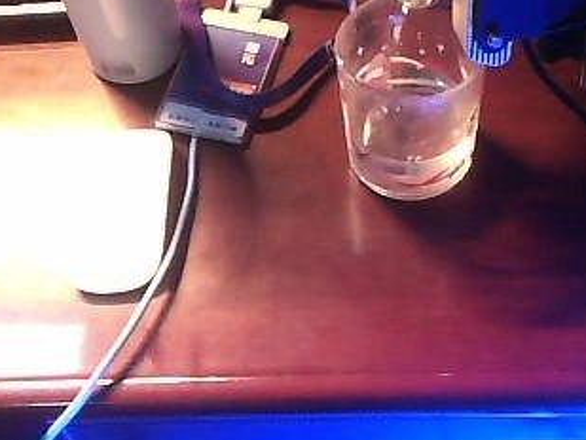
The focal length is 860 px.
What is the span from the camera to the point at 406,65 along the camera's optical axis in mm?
489

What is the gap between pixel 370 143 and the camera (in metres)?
0.47

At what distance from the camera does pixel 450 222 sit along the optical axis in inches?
18.96

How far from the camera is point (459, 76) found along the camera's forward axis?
48.3 centimetres

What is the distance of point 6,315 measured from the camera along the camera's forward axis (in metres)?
0.48

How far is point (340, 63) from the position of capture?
0.44 m

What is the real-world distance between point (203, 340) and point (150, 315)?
1.33 inches

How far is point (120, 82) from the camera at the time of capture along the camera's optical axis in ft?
1.86

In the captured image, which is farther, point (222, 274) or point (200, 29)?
point (200, 29)

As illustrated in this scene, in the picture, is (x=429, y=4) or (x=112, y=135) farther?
(x=112, y=135)

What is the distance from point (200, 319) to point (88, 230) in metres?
0.09

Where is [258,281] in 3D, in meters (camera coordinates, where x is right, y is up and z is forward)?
(-0.019, -0.034, 0.474)

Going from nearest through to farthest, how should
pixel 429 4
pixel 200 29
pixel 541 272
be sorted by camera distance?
pixel 429 4, pixel 541 272, pixel 200 29

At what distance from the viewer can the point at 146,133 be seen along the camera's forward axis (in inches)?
20.74

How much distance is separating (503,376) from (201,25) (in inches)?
12.10

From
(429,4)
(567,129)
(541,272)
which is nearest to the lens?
(429,4)

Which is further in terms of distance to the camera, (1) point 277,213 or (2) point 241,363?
(1) point 277,213

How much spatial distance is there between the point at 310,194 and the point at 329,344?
3.80 inches

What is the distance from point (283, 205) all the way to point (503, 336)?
146 mm

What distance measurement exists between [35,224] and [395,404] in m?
0.23

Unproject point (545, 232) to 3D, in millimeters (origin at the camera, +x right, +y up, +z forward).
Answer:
(140, -7, 472)

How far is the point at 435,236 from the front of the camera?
0.48 m

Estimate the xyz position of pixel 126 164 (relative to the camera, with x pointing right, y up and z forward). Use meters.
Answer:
(-0.099, 0.033, 0.515)
